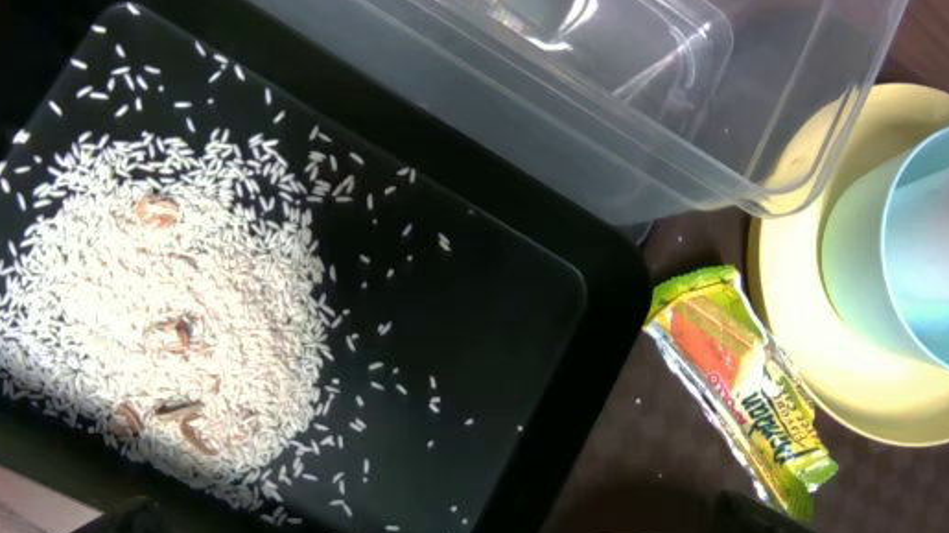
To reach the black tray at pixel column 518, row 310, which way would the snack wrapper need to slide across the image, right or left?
left
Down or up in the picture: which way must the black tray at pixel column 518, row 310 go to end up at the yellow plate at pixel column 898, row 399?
down
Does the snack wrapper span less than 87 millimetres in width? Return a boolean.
true
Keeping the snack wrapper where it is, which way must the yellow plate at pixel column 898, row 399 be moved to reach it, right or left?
left
